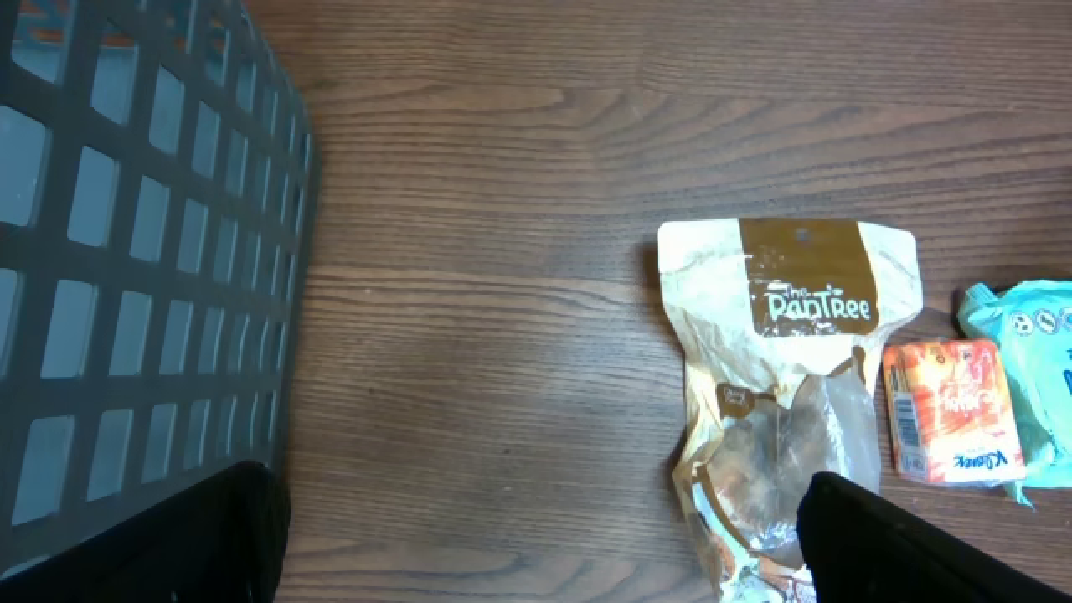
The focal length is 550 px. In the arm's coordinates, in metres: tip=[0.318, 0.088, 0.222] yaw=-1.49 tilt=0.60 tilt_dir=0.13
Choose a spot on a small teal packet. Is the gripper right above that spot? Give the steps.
Small teal packet: pixel (1022, 317)
Going straight down, the gripper lands at: (547, 415)
Offset right in the picture ≈ 0.264 m
Offset up in the picture ≈ 0.057 m
Picture right, in the arm's axes = (cos(yaw), sin(yaw)) = (cos(-1.49), sin(-1.49)) = (0.081, -0.997)
Picture up, in the arm's axes = (-sin(yaw), cos(yaw)) = (0.997, 0.081)
Move = offset right × picture right + offset up × picture up = 0.264 × (0.081, -0.997) + 0.057 × (0.997, 0.081) = (0.078, -0.259) m
Goal = tip + move = (0.318, 0.088) + (0.078, -0.259) = (0.396, -0.171) m
Length of the move = √(0.078² + (-0.259)²) = 0.270 m
Lined up (within 0.02 m)? 0.270 ≥ 0.02, so no
